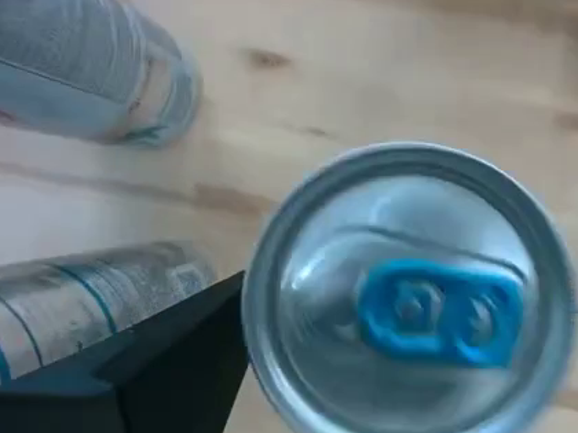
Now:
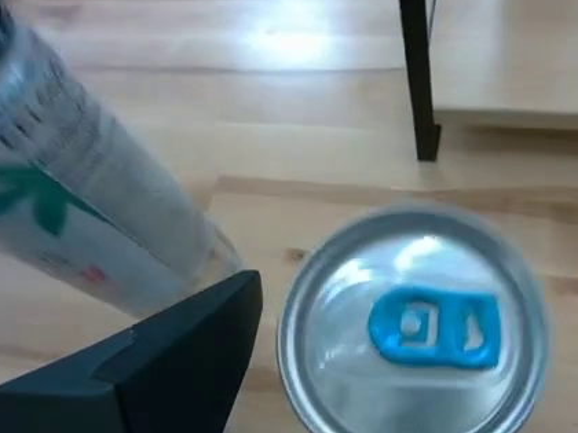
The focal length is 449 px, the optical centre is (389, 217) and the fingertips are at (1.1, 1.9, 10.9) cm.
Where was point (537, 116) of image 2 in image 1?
out of view
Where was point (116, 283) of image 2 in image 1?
[28, 120]
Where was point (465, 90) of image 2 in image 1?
out of view
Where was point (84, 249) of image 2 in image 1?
out of view
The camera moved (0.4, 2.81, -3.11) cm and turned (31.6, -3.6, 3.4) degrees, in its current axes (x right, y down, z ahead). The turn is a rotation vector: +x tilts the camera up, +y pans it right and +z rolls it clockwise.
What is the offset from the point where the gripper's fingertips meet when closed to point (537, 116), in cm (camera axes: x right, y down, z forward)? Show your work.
Match in image 1: out of view, so can't triangulate
Depth by eye ≈ 22.3 cm
Right of the camera = (x - centre x) * depth / focal length = (537 - 389) * 22.3 / 449 = 7.4 cm
Down from the camera = (y - centre y) * depth / focal length = (116 - 217) * 22.3 / 449 = -5.0 cm
Offset = (right, down, depth) - fingertips = (7.4, -5.0, 22.3) - (1.1, 1.9, 10.9) = (6.3, -6.9, 11.4) cm
Would the fingertips close on that exact spot? no
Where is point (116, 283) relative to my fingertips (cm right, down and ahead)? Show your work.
Match in image 1: (28, 120)
Lens distortion: small
With the camera's turn undone = (28, 120) rotated by (-31.6, 3.6, -3.4) degrees = (59, 395)
Parallax in y = 395 - 283 = 112 px
Pixels from centre = 395 - 217 = 178 px
Depth = (focal length * move down - pixels from centre * move ahead) / parallax = (449 * 2.81 - 178 * (-3.11)) / 112 = (1261.69 - (-553.58)) / 112 = 1815.27 / 112 = 16.2 cm
Right of the camera ≈ -10.0 cm
Down from the camera ≈ 2.4 cm
Offset = (right, down, depth) - fingertips = (-10.0, 2.4, 16.2) - (1.1, 1.9, 10.9) = (-11.1, 0.5, 5.3) cm
Would the fingertips close on that exact spot? no
